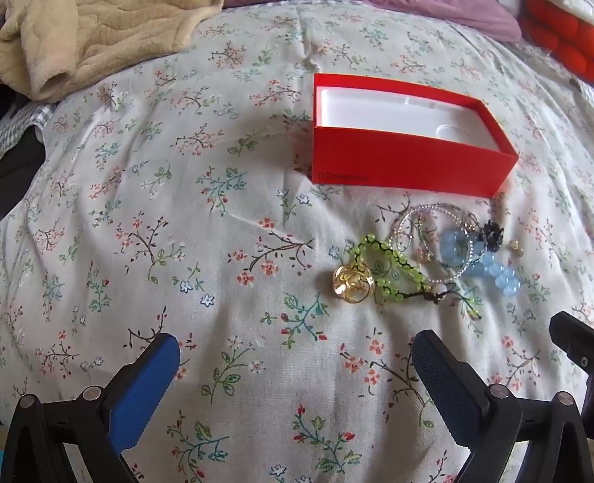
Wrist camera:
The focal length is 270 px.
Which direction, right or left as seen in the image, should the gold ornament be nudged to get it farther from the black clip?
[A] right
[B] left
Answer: B
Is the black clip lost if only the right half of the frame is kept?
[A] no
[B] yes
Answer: A
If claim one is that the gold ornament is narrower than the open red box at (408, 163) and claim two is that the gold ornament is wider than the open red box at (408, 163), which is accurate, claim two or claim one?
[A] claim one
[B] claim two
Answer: A
